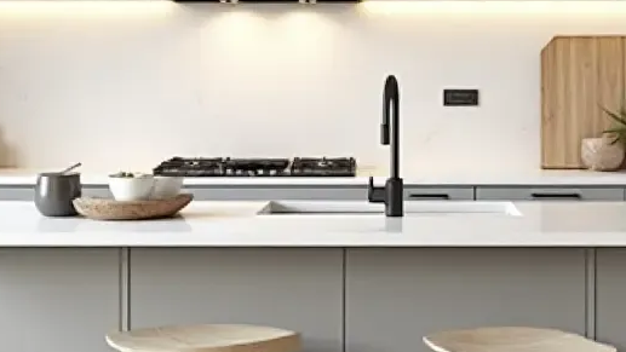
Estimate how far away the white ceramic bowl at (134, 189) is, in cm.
410.5
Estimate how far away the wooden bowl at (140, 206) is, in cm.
407.4
